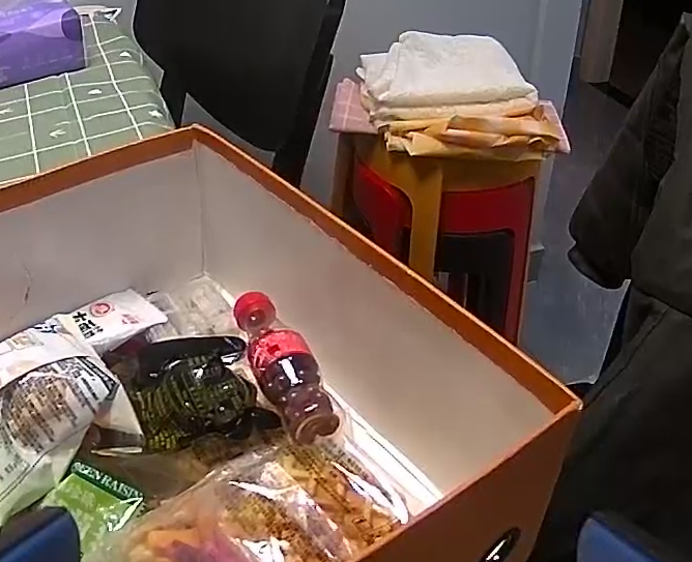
1. How far into the scene is the spot at pixel (141, 499), counting from the camera? (Unit: mm) Use a full sentence.
The spot at pixel (141, 499) sits 343 millimeters from the camera.
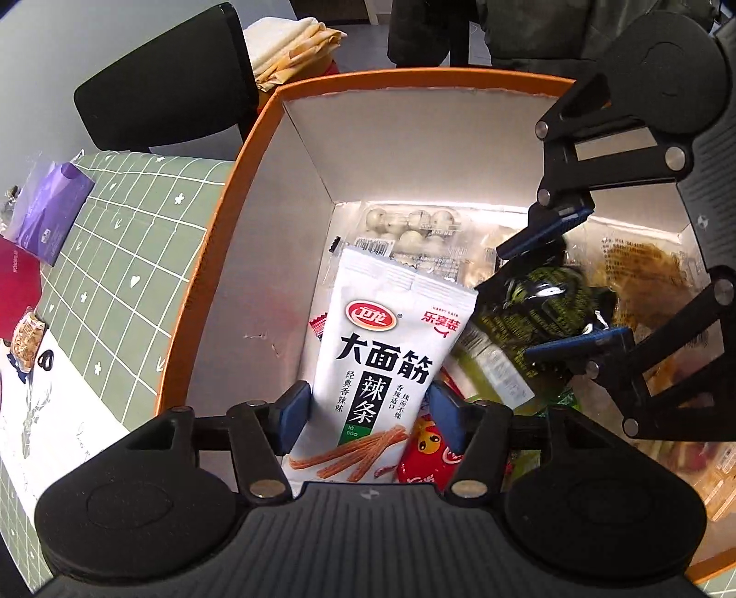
2. How far into the scene is the spot at pixel (284, 206), counting from the camera? (Unit: mm) Use a full sentence.
The spot at pixel (284, 206) sits 179 millimeters from the camera.
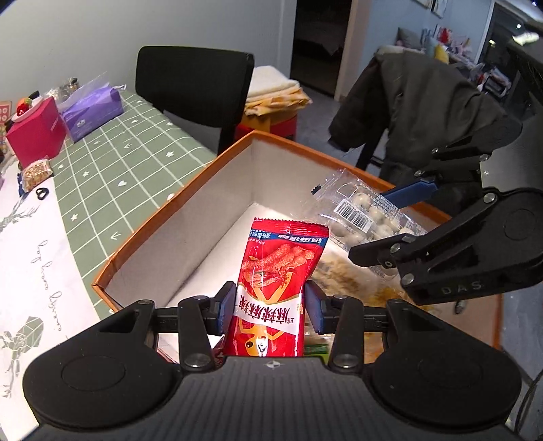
3. How far into the scene is the spot at pixel (402, 328), counting from the camera? (Unit: mm) Use a full sentence.
The spot at pixel (402, 328) sits 70 millimeters from the camera.
